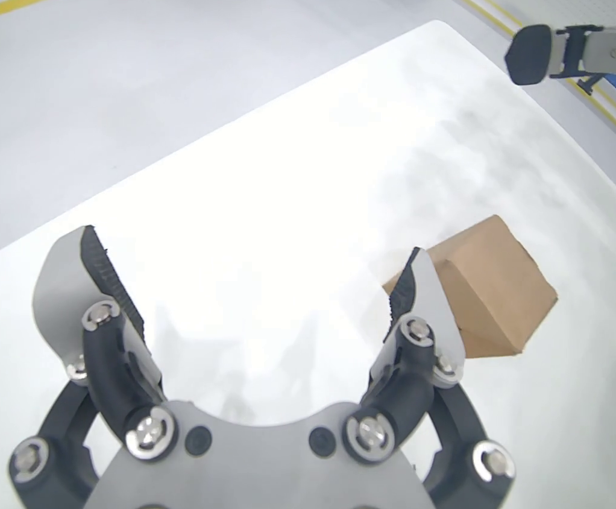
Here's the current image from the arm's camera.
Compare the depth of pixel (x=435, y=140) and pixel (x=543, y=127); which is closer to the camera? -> Pixel (x=435, y=140)
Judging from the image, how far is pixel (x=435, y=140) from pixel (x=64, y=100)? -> 1208 mm
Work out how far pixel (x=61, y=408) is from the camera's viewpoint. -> 70 mm
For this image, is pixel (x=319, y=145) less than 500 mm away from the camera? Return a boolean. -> True
